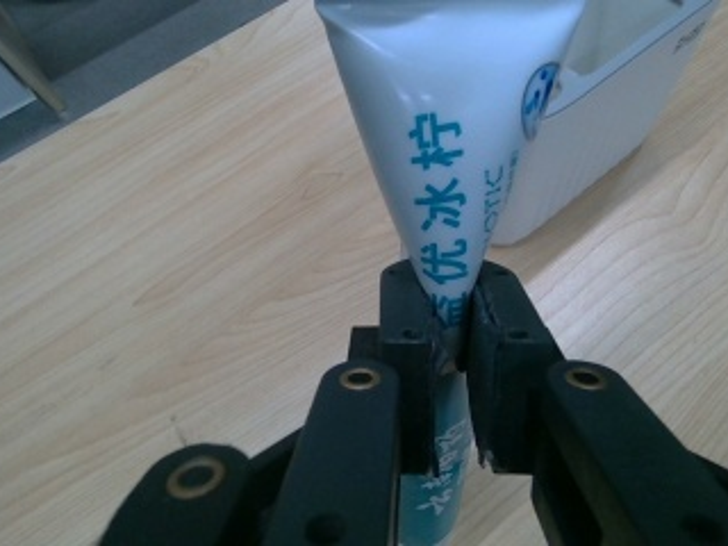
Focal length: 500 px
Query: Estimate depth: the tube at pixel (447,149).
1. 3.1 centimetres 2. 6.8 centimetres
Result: 2
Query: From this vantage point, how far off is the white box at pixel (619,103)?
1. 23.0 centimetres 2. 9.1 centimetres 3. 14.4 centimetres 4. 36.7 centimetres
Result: 1
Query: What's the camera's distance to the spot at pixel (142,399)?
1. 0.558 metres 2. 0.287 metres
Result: 2
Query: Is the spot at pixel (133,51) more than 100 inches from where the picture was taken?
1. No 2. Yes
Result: 1
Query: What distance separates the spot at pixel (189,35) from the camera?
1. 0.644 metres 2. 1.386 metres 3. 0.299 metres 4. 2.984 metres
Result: 2
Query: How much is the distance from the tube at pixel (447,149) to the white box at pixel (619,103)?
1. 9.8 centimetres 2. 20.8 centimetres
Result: 2
